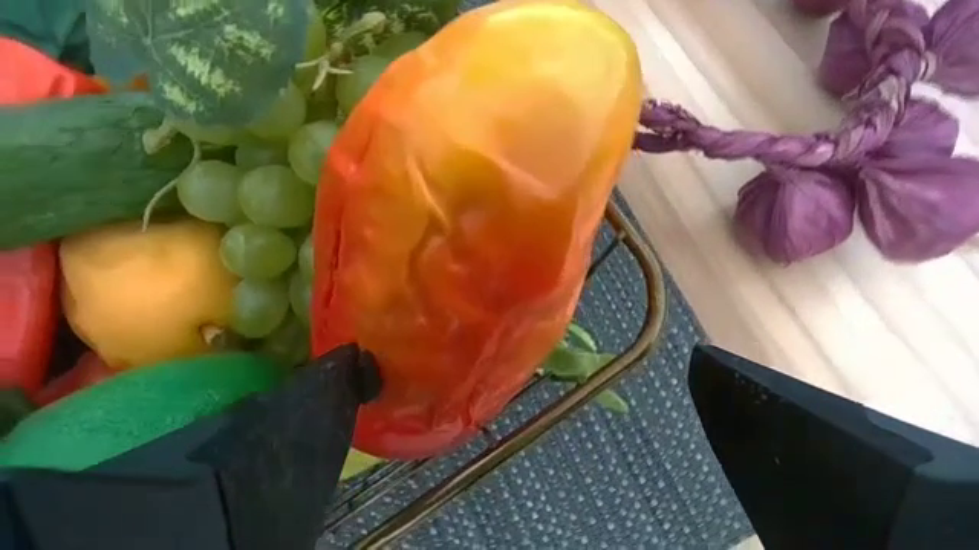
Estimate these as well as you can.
Suppose the red pepper near (x=39, y=78) gets packed so it sits right over the orange-red pepper near (x=484, y=142). In the photo, does the red pepper near (x=39, y=78) move right or left?
=> right
In Hebrew reading order, which of the orange-red pepper near (x=484, y=142) or the cucumber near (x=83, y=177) would be read first?
=> the orange-red pepper
With the least rotation, the arm should get the cucumber off the edge of the image. Should the camera yaw left or right?
=> right
